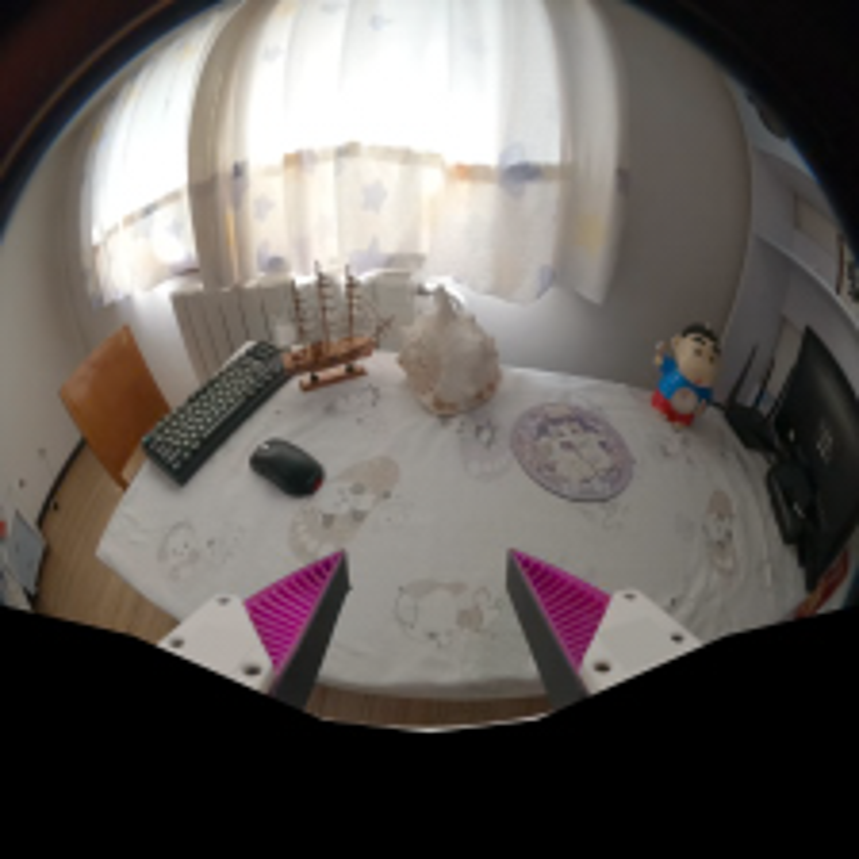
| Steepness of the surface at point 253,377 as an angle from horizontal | 7 deg |
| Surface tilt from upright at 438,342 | 33 deg |
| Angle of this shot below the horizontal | 45 deg |
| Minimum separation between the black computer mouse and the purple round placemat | 11.5 in |
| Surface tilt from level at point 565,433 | 0 deg |
